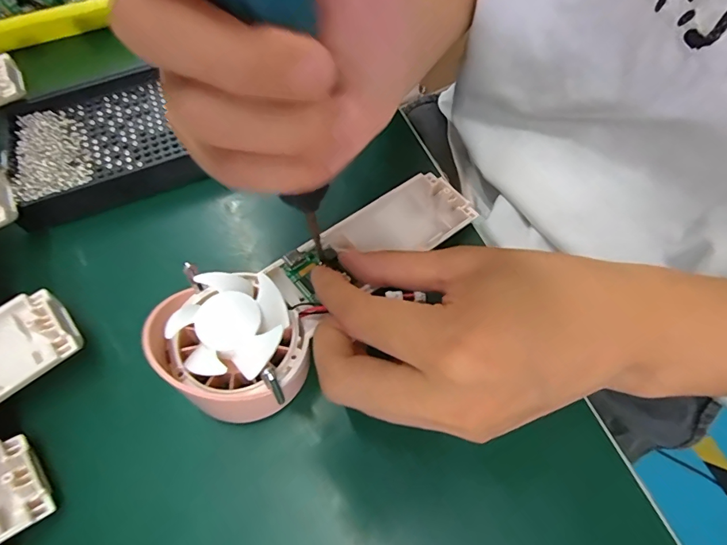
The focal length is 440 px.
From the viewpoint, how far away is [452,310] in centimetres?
15.6

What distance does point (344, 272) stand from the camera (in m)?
0.217

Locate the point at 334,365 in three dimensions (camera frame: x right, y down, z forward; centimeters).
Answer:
(-1.1, 3.7, 17.4)

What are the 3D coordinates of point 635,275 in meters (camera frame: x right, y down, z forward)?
(0.108, 0.001, 0.176)

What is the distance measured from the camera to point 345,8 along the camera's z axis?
0.138m

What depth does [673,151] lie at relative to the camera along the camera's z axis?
0.838 ft

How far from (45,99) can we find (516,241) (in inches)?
13.07

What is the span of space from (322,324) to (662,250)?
218 millimetres

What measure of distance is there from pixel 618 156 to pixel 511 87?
0.080m

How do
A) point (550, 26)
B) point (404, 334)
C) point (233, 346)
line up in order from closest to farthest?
1. point (404, 334)
2. point (233, 346)
3. point (550, 26)

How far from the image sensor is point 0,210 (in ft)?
0.755

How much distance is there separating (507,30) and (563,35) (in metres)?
0.033

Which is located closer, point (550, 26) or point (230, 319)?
point (230, 319)

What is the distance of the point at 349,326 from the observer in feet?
0.575

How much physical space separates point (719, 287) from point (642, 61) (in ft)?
0.380

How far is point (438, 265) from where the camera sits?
0.193 meters

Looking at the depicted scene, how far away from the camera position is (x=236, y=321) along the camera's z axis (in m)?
0.187

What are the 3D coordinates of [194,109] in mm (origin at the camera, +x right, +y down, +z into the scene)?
(-46, -44, 120)

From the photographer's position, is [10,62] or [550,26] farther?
[10,62]

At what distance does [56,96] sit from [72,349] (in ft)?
0.599

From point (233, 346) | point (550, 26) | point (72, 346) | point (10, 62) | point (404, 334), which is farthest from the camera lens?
point (10, 62)

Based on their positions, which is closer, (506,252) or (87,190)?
(506,252)

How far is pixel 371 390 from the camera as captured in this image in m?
0.167
